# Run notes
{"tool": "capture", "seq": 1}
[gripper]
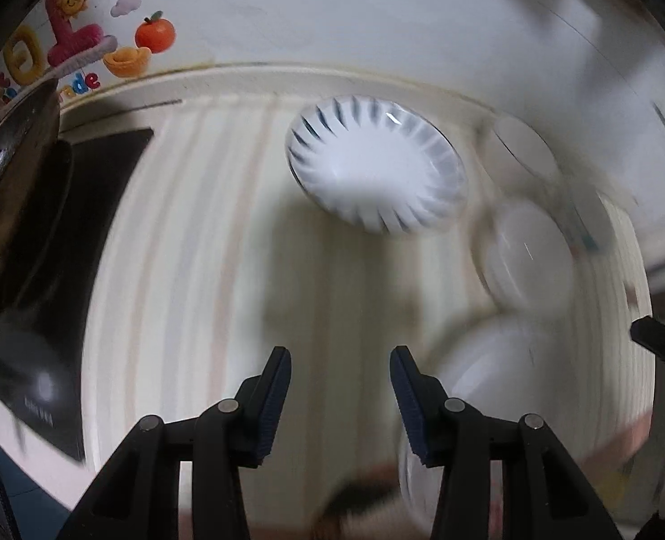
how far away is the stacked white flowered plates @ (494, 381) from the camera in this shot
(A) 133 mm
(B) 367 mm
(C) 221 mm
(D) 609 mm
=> C
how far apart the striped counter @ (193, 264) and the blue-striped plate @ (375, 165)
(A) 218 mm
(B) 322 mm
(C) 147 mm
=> A
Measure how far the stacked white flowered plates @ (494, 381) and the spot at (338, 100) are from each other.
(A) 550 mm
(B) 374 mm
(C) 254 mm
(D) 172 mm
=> B
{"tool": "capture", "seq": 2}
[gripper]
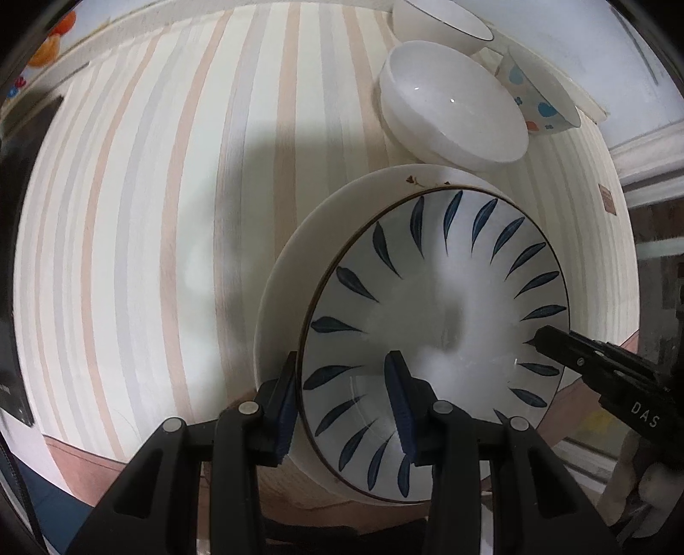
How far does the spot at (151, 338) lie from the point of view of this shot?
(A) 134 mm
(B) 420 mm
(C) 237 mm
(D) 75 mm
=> A
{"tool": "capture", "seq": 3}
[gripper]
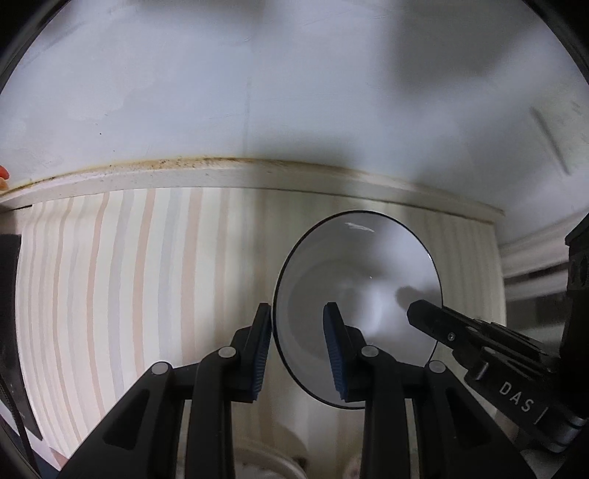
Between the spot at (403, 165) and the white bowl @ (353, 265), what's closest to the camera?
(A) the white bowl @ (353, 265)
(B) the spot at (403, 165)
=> A
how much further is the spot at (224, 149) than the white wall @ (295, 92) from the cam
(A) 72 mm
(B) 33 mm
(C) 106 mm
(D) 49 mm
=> A
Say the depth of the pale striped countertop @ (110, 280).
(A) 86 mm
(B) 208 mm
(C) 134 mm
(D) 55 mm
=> B
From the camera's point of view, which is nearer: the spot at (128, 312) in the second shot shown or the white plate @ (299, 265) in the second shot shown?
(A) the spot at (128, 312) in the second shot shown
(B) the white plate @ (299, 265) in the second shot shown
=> B
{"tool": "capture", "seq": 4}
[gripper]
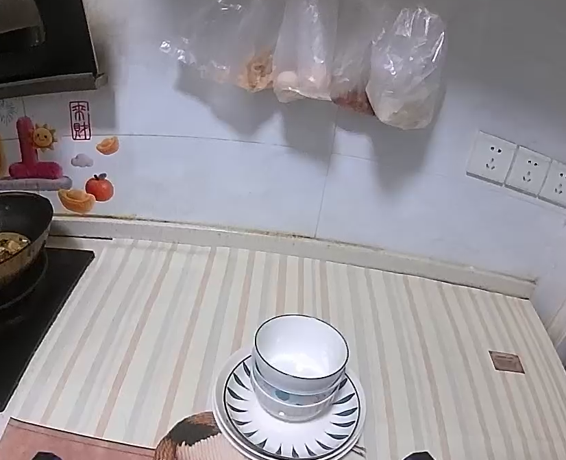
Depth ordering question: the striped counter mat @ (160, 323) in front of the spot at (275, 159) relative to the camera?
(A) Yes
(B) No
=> A
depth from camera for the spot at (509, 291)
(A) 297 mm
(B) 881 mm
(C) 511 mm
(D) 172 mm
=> B
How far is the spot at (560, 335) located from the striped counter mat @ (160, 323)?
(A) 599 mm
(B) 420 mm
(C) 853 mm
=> C
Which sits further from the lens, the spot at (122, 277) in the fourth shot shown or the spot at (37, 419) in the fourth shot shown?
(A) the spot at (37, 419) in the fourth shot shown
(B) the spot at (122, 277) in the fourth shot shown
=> B
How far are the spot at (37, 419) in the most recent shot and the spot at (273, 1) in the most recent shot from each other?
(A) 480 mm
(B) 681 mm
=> B
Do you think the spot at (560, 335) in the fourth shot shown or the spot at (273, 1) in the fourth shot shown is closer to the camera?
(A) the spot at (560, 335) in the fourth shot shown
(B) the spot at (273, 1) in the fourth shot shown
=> B
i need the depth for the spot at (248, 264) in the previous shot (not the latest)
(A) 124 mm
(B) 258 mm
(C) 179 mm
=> B
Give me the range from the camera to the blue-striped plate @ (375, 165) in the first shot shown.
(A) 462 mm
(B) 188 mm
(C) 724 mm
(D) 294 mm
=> D
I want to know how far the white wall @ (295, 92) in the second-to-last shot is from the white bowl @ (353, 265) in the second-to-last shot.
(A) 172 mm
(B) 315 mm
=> A
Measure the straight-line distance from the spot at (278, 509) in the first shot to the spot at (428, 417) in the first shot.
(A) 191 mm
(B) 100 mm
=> A
